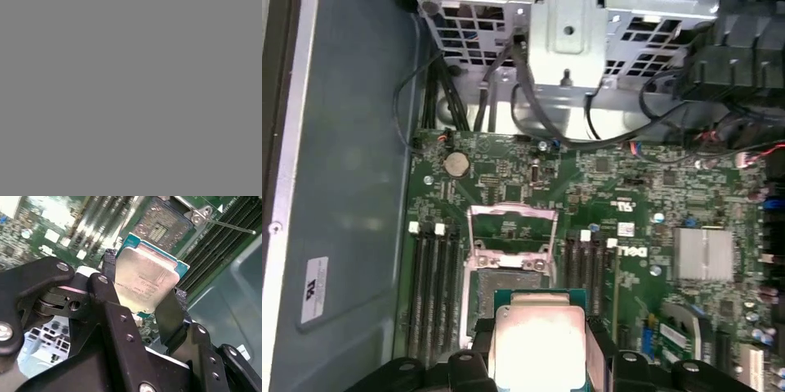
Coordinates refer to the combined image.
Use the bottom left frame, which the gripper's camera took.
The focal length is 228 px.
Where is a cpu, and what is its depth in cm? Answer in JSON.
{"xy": [148, 277], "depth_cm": 14.5}
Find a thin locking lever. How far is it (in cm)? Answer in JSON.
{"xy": [231, 226], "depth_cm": 23.5}
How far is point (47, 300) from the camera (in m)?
0.099
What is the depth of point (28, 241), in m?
0.259
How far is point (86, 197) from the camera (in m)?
0.227
